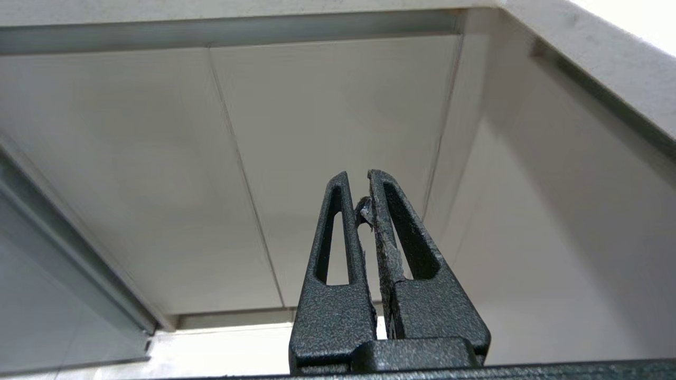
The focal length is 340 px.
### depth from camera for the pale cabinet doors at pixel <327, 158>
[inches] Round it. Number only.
22

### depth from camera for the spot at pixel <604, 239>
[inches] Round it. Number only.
11

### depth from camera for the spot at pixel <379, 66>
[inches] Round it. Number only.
18

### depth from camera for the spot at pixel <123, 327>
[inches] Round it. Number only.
33

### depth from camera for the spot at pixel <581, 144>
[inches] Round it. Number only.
12

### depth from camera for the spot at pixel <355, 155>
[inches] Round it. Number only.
22

